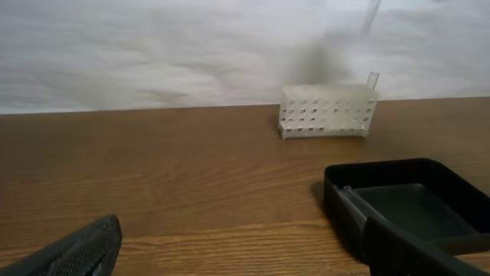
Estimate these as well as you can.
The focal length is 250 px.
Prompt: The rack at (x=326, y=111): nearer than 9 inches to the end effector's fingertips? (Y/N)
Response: N

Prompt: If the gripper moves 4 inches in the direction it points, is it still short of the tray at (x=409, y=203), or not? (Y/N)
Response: Y

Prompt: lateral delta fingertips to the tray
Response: 8.9 inches right

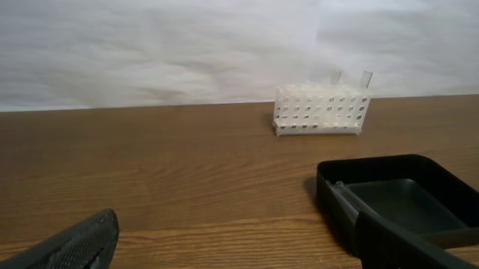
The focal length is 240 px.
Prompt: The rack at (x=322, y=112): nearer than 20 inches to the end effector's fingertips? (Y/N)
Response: Y

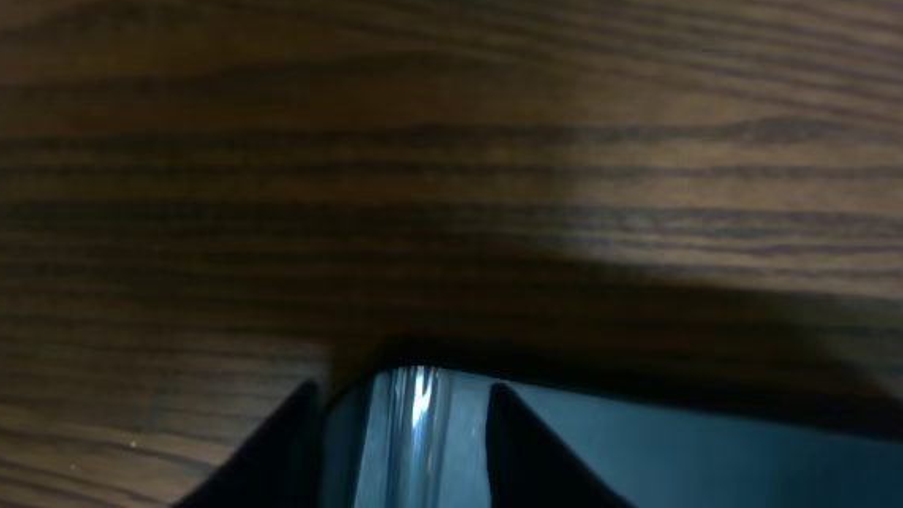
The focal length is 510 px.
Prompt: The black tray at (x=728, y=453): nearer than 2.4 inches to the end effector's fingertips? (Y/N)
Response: N

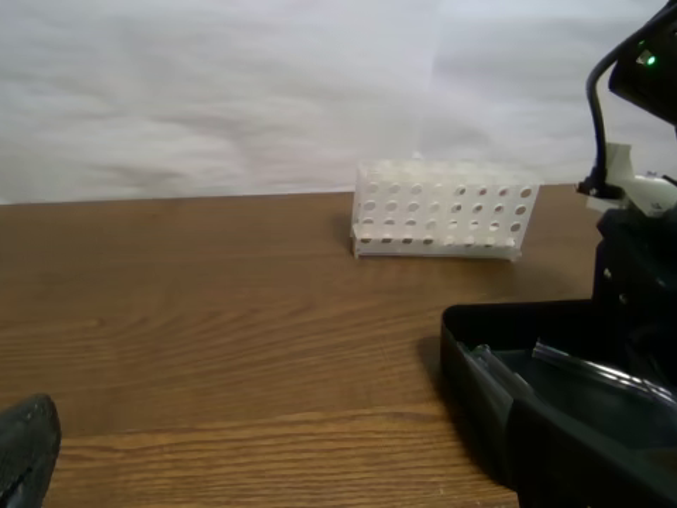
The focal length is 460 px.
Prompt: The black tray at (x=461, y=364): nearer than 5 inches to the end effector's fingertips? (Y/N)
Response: N

